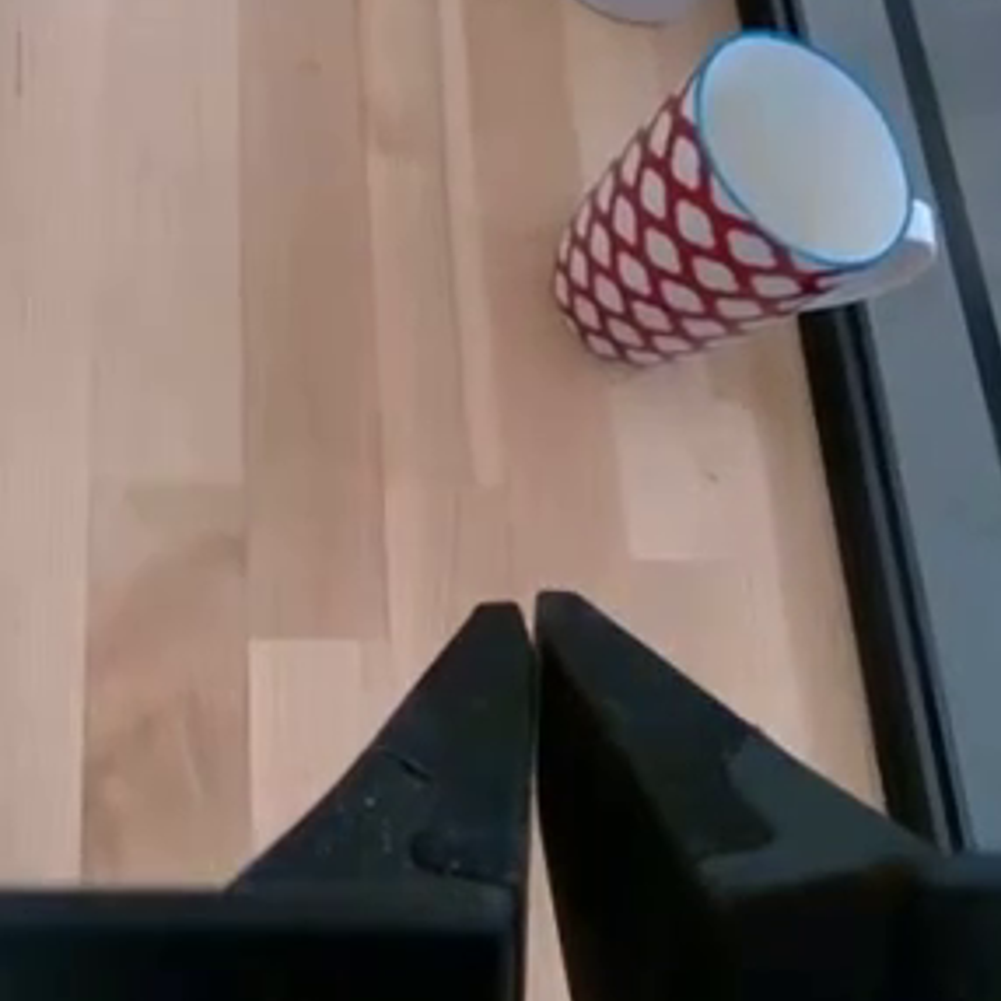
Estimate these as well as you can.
(1) How wide should I open the fingers to get around the red-and-white patterned mug at pixel <750, 218>?
[a] 3.0 in
[b] 1.4 in
Solution: a
(2) How long is the red-and-white patterned mug at pixel <750, 218>?
[a] 9.1 in
[b] 17.1 in
[c] 4.8 in
[d] 2.6 in
Solution: c
